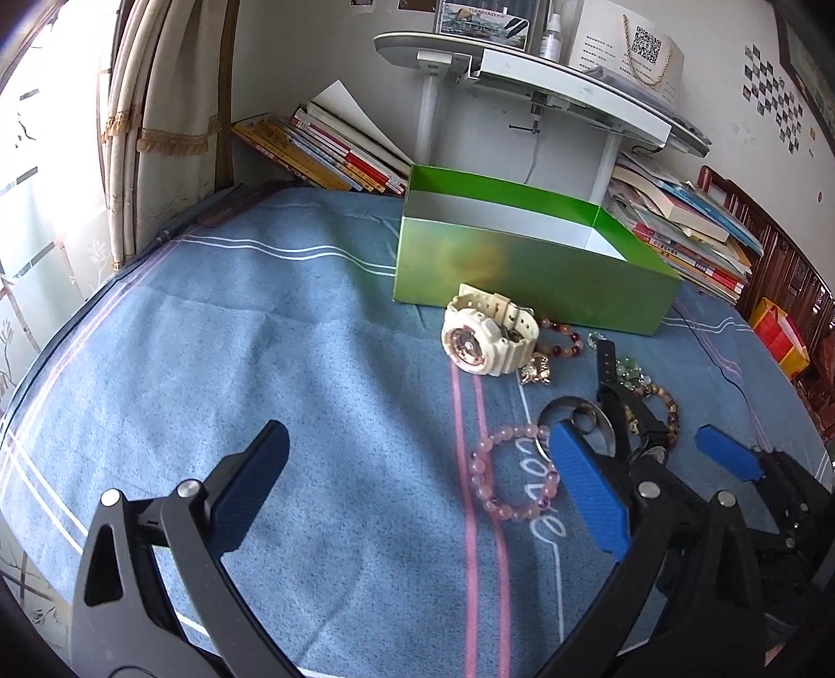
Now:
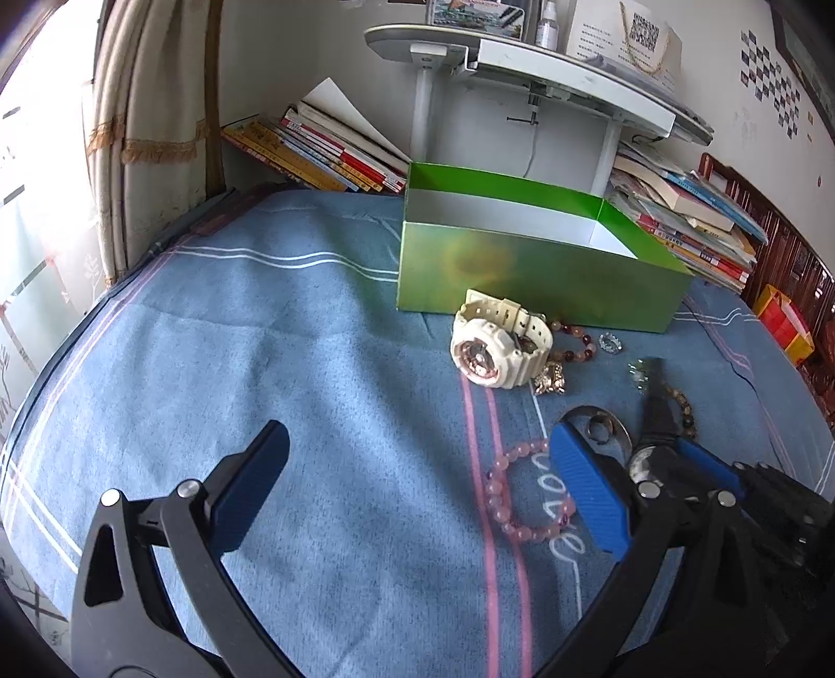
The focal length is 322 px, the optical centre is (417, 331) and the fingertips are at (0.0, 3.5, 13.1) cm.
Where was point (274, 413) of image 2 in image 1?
[272, 390]
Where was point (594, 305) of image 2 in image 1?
[584, 305]
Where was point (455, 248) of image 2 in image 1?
[451, 245]
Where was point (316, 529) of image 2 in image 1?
[304, 497]
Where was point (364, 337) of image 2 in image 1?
[360, 323]
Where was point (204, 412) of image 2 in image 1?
[204, 386]
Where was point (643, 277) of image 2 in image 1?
[634, 281]
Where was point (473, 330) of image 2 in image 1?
[462, 318]
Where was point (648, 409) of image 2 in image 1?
[633, 405]
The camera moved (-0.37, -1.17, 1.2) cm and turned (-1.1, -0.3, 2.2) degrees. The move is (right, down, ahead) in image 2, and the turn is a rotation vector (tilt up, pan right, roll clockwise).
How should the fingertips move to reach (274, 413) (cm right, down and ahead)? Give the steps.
In image 1: (272, 390)
Lens distortion: too large to triangulate
Depth ≈ 16.4 cm
Right of the camera ≈ -8.0 cm
Down from the camera ≈ 4.6 cm
Offset = (right, down, depth) - fingertips = (-8.0, 4.6, 16.4) - (0.0, 3.5, 13.1) = (-8.0, 1.1, 3.3) cm
Between the fingers? no
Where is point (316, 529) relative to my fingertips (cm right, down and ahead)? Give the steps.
In image 1: (304, 497)
Lens distortion: too large to triangulate
Depth ≈ 12.0 cm
Right of the camera ≈ -4.6 cm
Down from the camera ≈ 8.9 cm
Offset = (right, down, depth) - fingertips = (-4.6, 8.9, 12.0) - (0.0, 3.5, 13.1) = (-4.6, 5.4, -1.1) cm
Between the fingers? no
